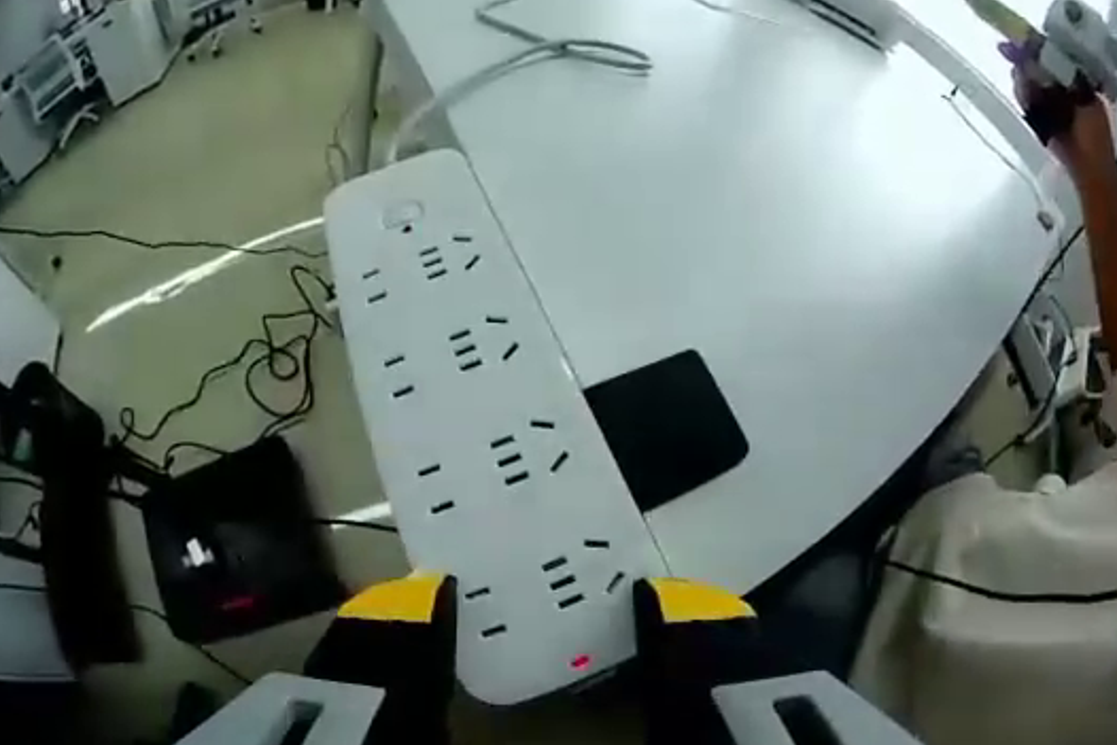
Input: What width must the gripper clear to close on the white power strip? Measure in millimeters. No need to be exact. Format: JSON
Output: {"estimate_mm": 73}
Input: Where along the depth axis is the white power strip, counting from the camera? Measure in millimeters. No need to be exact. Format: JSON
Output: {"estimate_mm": 136}
